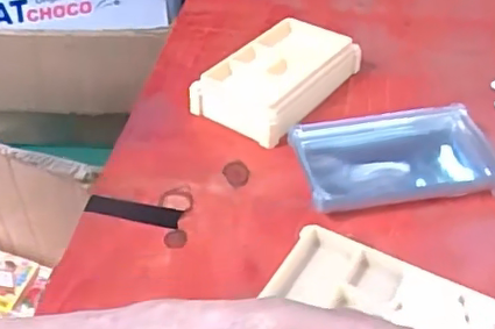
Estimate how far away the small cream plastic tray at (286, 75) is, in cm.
54.3
